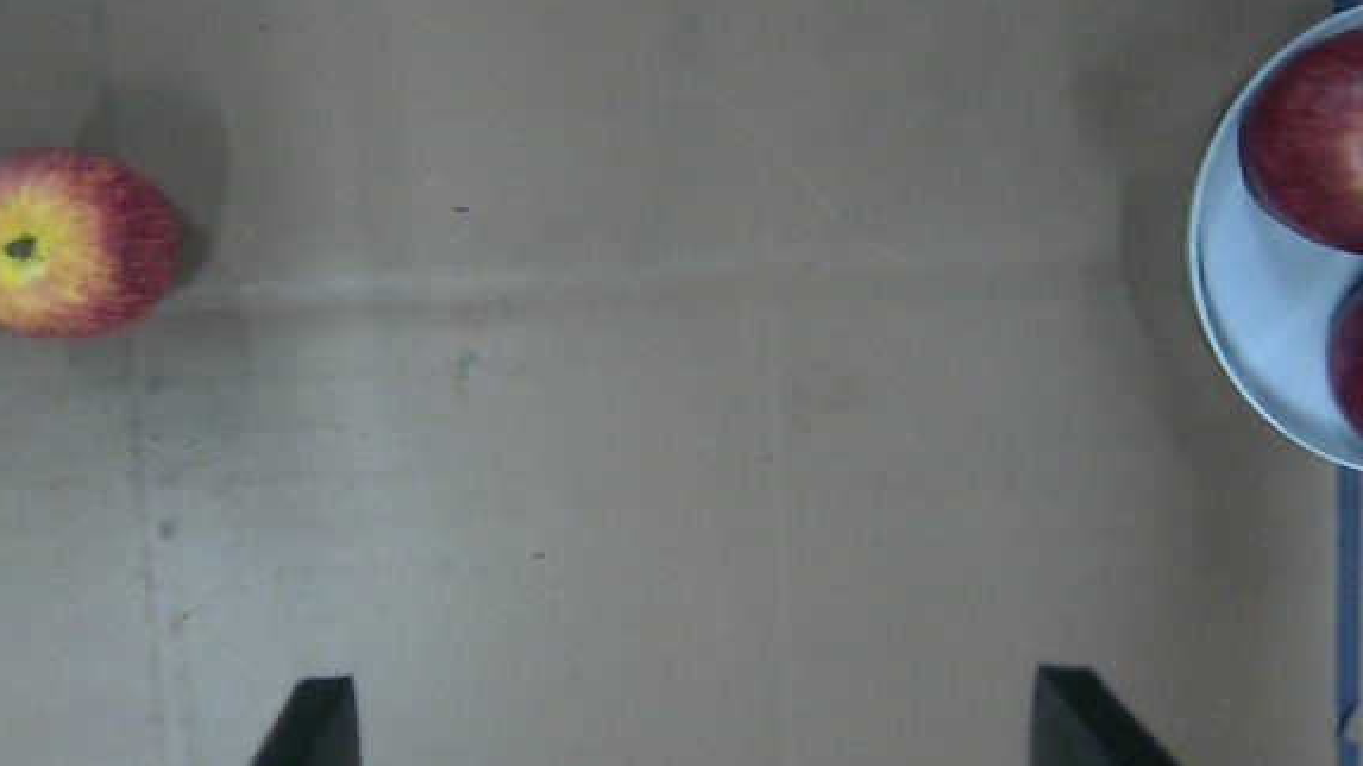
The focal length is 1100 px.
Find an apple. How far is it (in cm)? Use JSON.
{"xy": [70, 234], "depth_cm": 36.6}
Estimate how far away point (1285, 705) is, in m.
0.447
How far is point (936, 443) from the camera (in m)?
0.438
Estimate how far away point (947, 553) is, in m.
0.441
